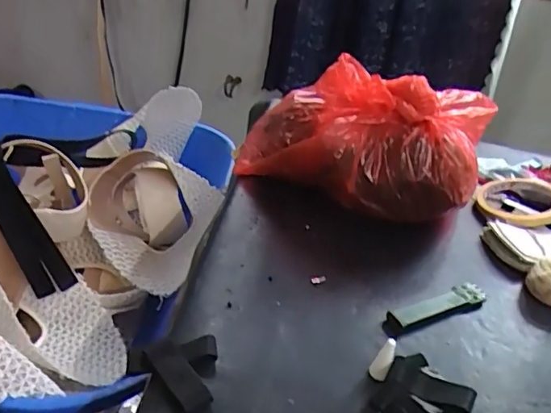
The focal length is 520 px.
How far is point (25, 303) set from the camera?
1.890 ft

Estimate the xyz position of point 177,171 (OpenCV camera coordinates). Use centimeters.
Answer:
(-13.0, -4.7, 69.3)

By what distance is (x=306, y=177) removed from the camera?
0.534m

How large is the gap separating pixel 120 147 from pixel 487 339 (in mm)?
557

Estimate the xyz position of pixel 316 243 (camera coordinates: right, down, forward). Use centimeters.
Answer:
(4.0, 3.5, 50.2)

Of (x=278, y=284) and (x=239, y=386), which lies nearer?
(x=239, y=386)

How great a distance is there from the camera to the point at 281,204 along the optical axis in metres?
0.547

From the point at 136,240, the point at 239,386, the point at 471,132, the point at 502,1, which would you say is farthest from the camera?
the point at 502,1

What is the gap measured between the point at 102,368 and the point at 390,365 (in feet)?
1.055

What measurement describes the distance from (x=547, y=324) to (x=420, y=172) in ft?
0.582

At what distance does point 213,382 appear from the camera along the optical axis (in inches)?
13.98

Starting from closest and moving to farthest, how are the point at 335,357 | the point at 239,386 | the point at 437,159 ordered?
the point at 239,386 < the point at 335,357 < the point at 437,159

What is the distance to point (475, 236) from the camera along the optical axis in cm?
56.4

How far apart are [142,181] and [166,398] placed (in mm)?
439

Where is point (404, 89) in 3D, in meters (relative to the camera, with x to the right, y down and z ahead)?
(0.122, -0.111, 0.493)

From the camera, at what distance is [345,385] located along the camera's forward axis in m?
0.379

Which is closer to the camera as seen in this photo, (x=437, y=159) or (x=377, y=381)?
(x=377, y=381)

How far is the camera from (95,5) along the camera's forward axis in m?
1.570

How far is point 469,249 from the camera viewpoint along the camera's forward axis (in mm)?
543

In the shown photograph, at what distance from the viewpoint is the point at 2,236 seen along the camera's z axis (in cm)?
58.6

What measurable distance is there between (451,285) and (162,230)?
410mm

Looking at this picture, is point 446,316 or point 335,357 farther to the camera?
point 446,316

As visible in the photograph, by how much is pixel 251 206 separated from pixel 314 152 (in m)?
0.090
